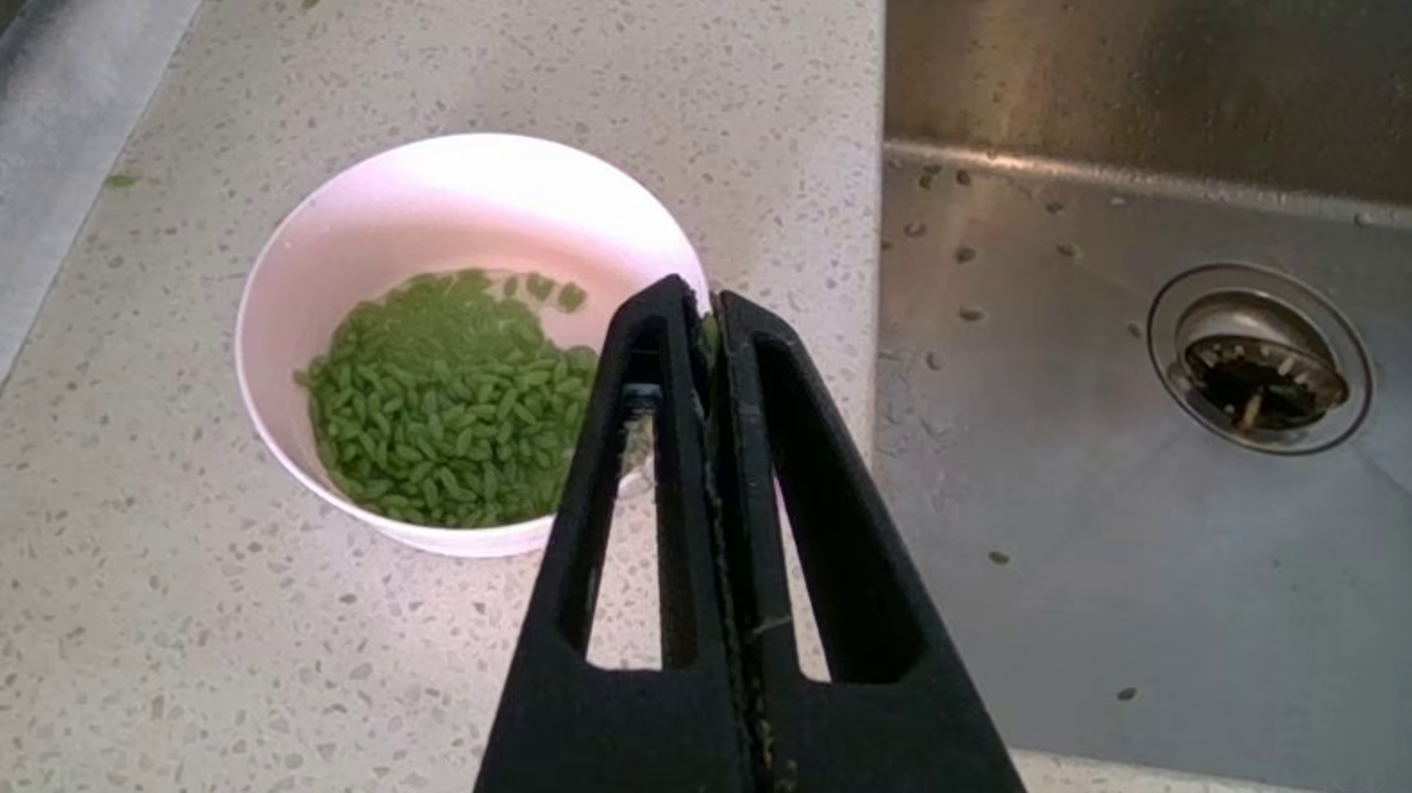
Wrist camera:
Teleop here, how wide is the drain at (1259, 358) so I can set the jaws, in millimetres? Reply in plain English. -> The width of the drain at (1259, 358) is 104 millimetres.
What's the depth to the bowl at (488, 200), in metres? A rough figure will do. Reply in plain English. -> Seen from the camera, the bowl at (488, 200) lies at a depth of 0.31 metres.
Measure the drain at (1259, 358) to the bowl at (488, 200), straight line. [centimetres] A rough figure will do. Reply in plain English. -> The straight-line distance between the drain at (1259, 358) and the bowl at (488, 200) is 42 centimetres.
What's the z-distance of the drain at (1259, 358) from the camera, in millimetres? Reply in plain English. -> The drain at (1259, 358) lies at roughly 549 millimetres from the camera.
